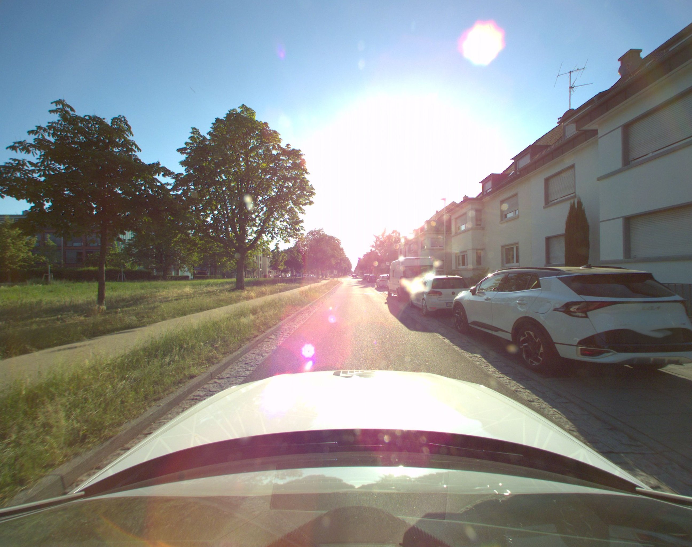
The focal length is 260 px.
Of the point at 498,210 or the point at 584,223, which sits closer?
the point at 584,223

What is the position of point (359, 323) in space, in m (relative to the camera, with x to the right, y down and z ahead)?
(0.26, 1.50, 7.63)

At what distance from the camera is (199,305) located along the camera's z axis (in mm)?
10509

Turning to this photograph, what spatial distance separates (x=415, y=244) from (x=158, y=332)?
126ft

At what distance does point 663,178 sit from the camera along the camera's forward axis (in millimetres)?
7598

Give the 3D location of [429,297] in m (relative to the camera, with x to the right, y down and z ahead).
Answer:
(2.76, 0.88, 9.09)

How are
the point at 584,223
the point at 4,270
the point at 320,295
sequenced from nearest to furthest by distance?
the point at 584,223
the point at 320,295
the point at 4,270

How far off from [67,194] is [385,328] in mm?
9529

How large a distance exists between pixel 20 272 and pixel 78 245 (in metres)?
11.6

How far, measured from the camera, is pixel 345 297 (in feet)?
55.5

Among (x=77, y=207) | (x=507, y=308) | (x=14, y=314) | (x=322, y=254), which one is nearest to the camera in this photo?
(x=507, y=308)

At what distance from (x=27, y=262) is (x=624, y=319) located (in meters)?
56.9

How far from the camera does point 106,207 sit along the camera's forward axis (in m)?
9.31

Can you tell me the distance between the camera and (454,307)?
712 cm

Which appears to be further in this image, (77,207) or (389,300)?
(389,300)

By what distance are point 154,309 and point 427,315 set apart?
929 centimetres

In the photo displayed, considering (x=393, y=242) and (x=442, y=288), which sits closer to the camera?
(x=442, y=288)

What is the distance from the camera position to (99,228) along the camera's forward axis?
872 cm

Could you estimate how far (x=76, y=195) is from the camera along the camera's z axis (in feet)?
24.3

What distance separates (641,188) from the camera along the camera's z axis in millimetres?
8202

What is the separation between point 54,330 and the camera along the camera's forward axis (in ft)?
17.8

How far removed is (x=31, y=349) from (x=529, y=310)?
28.5 feet

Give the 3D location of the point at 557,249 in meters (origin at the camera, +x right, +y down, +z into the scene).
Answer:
(10.43, -1.11, 13.05)
